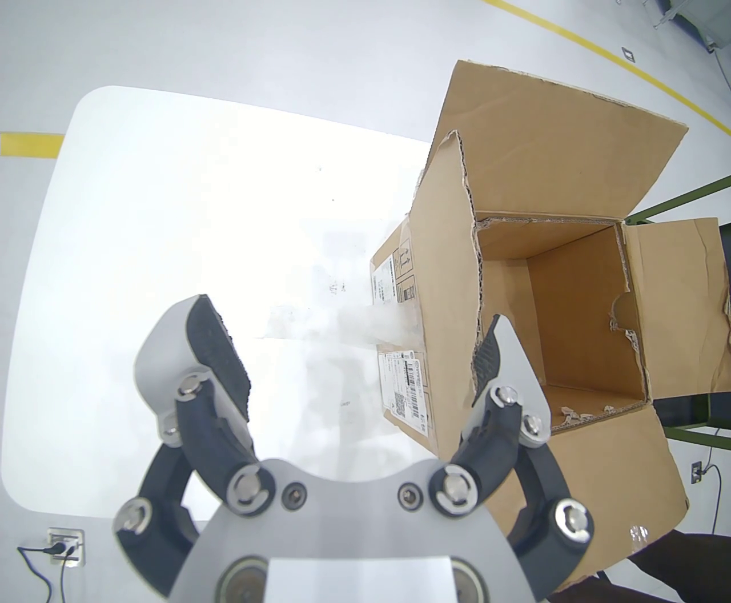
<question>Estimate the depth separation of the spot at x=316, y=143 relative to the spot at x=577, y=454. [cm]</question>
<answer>Something like 16.9 cm.</answer>
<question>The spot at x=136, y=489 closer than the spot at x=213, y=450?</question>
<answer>no</answer>
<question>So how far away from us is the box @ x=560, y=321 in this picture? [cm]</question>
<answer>Looks like 43.3 cm.</answer>
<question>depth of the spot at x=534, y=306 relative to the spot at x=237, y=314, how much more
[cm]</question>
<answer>Depth difference is 10.7 cm.</answer>
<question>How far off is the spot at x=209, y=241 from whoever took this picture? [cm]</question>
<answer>Looks like 37.3 cm.</answer>
